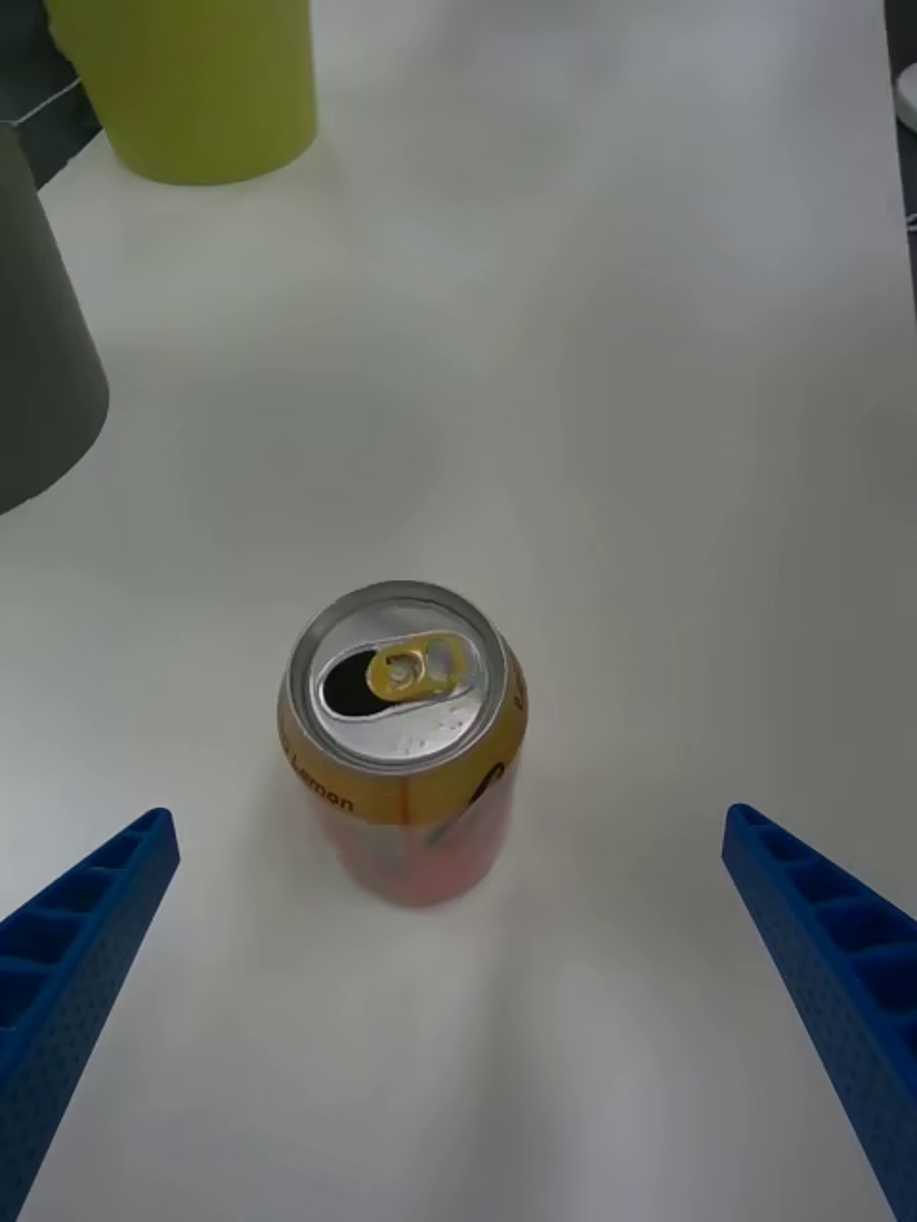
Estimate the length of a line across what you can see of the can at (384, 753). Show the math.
Actual size ≈ 6.0 cm
Edge pixels: (310, 792), (524, 682)
Apparent size = √((524 − 310)² + (792 − 682)²) = 241 px
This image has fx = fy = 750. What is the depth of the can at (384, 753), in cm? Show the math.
Depth = focal length × actual size ÷ apparent size = 750 × 6.0 ÷ 241 = 18.7 cm
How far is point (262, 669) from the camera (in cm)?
32.9
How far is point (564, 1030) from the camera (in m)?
0.253
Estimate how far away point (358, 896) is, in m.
0.277
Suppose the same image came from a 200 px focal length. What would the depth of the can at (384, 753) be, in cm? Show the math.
Depth = focal length × actual size ÷ apparent size = 200 × 6.0 ÷ 241 = 5.0 cm
